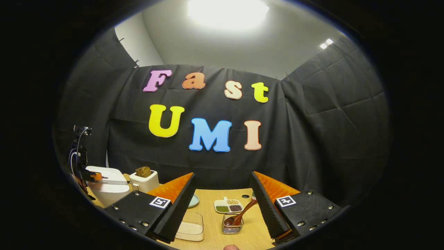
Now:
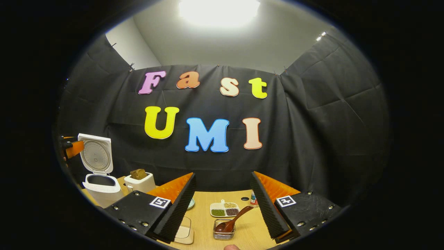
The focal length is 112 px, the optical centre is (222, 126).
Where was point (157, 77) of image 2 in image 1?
[163, 75]
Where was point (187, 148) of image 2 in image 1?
[191, 146]
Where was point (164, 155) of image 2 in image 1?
[168, 153]
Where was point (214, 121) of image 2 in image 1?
[218, 122]
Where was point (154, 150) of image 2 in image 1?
[158, 148]
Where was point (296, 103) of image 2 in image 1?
[295, 108]
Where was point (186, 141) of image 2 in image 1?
[190, 140]
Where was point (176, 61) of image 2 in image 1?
[180, 61]
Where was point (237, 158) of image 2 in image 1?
[238, 158]
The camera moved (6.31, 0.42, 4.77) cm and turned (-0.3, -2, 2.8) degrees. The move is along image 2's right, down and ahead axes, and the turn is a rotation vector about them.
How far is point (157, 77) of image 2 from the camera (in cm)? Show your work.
Same point in image 1: (163, 75)
Lens distortion: too large to triangulate
Depth by eye ≈ 93.5 cm
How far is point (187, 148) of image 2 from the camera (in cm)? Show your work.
Same point in image 1: (191, 146)
Lens distortion: small
Without the rotation = (191, 146) rotated by (0.3, 2, -2.8) degrees = (196, 147)
Parallax in x = 196 - 187 = 9 px, too small to triangulate
Depth by eye ≈ 86.2 cm
